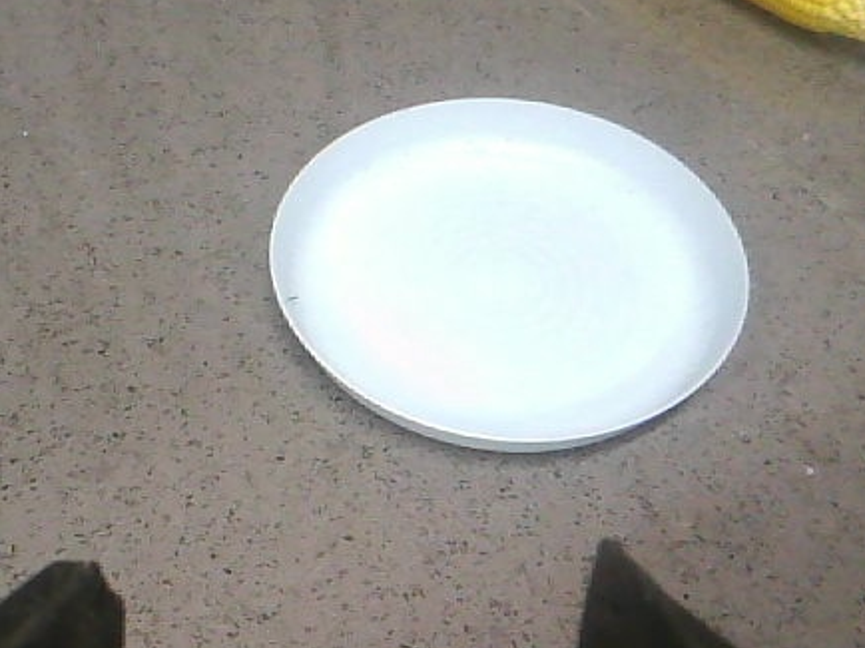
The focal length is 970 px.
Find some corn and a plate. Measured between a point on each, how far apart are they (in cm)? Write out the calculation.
Corn: pixel (860, 8), depth ~ 46.4 cm
Plate: pixel (501, 268), depth ~ 39.5 cm
Gap in the image plane ~ 22.2 cm
Depth gap = 46.4 - 39.5 = 6.9 cm
Distance = sqrt(gap in the image plane**2 + depth gap**2) = sqrt(22.2**2 + 6.9**2) = 23.2 cm
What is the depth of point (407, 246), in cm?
40.2
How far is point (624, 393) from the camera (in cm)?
35.6
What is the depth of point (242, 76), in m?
0.474
